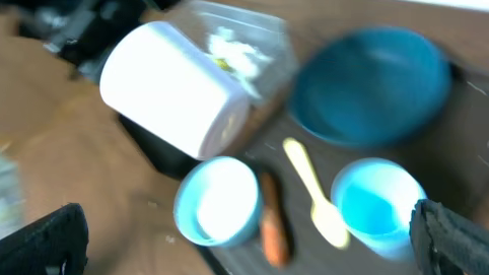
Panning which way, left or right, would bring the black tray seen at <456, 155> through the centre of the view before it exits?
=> right
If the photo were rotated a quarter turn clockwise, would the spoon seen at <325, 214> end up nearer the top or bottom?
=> bottom
